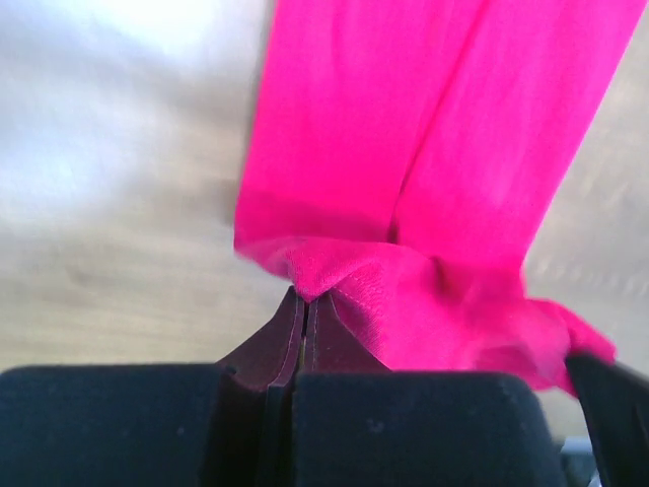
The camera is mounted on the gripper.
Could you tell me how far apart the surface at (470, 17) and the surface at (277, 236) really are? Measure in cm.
approx 17.1 cm
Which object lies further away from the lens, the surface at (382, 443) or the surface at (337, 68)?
The surface at (337, 68) is the farther one.
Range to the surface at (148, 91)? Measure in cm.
Depth: 20.5 cm.
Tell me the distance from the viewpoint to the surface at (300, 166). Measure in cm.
Around 23.7 cm.
